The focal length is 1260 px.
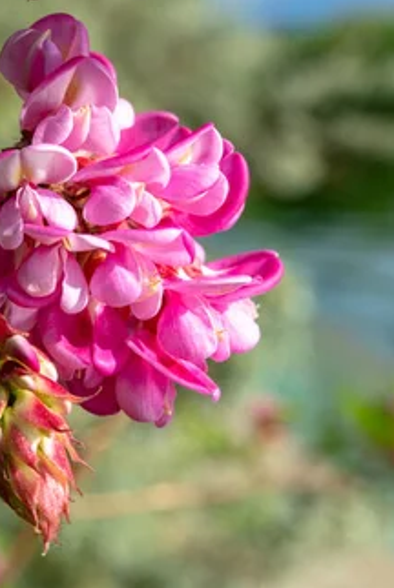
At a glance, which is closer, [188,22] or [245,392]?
[245,392]

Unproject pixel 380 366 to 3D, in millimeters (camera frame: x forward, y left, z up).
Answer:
(5407, -780, -309)

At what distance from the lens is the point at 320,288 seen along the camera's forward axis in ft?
23.8

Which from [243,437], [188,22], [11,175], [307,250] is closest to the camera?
[11,175]

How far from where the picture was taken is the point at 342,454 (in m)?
1.74

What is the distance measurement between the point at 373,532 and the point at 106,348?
1.88 metres

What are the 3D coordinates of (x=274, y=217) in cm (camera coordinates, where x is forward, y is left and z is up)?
(881, -54, 54)

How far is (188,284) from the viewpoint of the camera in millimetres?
232

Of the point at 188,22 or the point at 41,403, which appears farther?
the point at 188,22

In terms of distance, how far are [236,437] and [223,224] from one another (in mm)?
1761

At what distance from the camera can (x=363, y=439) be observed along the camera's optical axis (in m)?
1.72

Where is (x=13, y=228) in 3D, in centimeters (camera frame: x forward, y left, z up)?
(22, 3, 1)

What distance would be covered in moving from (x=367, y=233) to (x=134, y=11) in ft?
16.2

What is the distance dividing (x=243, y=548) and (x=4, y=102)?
0.94 m

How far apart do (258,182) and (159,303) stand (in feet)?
18.3

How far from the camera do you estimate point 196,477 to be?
7.28ft

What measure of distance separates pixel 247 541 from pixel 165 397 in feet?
6.61

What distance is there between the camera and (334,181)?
8.88 meters

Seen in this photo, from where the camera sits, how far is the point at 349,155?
7.42 metres

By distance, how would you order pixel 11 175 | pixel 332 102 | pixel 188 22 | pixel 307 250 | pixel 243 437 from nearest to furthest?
pixel 11 175
pixel 243 437
pixel 188 22
pixel 332 102
pixel 307 250

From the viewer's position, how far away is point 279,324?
2.16 metres

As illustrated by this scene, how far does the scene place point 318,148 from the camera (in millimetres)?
5986

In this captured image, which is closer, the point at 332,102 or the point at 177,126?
the point at 177,126
